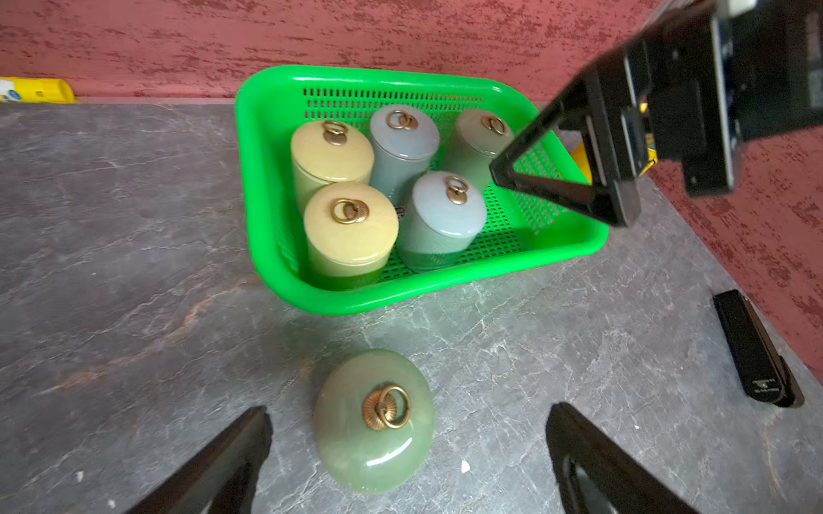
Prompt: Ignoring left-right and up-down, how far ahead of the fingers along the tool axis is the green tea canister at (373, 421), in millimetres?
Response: About 53 millimetres

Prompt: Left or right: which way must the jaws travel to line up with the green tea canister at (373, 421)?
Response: Left

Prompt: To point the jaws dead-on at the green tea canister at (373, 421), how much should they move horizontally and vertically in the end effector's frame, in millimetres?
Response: Left: 21 millimetres, then down: 78 millimetres

